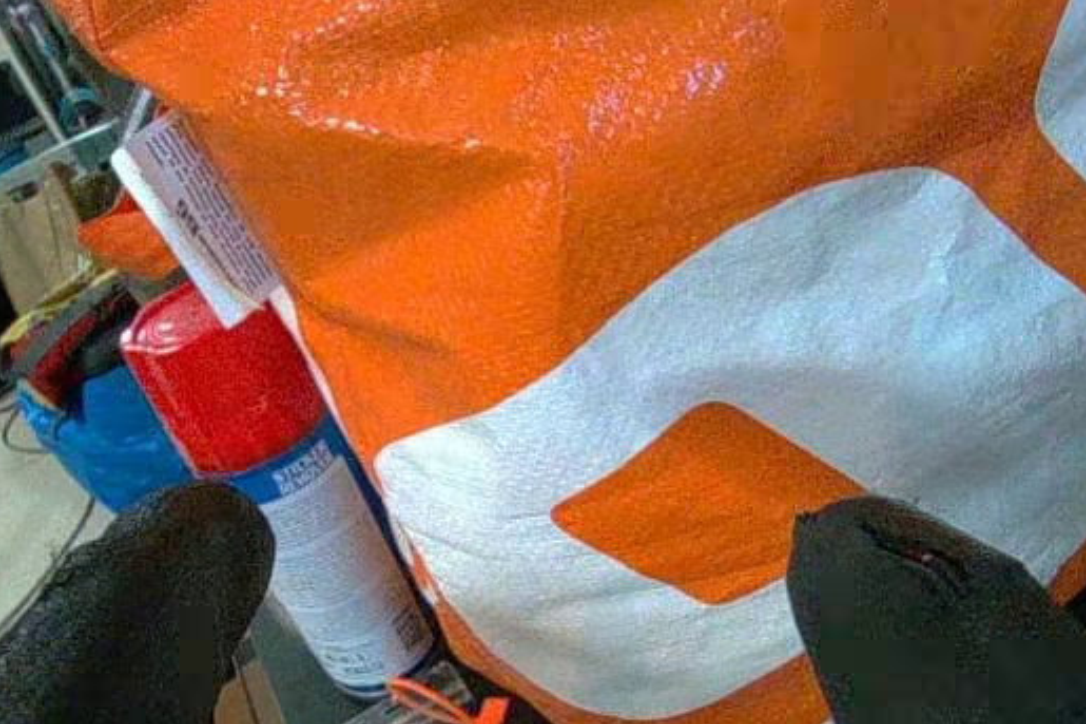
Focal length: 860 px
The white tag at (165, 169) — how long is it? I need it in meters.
about 0.041 m
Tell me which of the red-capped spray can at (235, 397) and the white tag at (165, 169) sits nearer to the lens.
the white tag
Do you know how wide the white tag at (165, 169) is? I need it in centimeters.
about 1.6 cm
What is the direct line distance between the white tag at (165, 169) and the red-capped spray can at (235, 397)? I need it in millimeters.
about 92 mm
